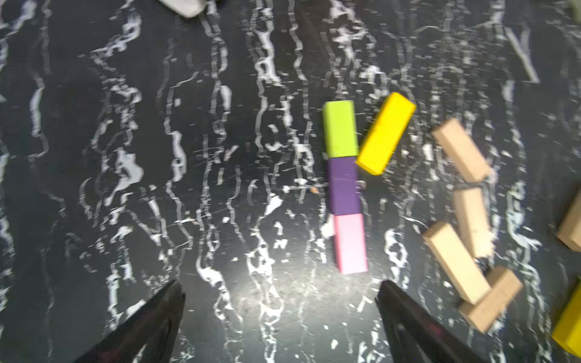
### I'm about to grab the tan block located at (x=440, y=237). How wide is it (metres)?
0.033 metres

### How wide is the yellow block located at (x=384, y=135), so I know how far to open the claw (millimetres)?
35 millimetres

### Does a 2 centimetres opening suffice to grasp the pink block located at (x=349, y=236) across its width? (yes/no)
no

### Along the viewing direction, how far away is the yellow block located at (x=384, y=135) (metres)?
0.235 metres

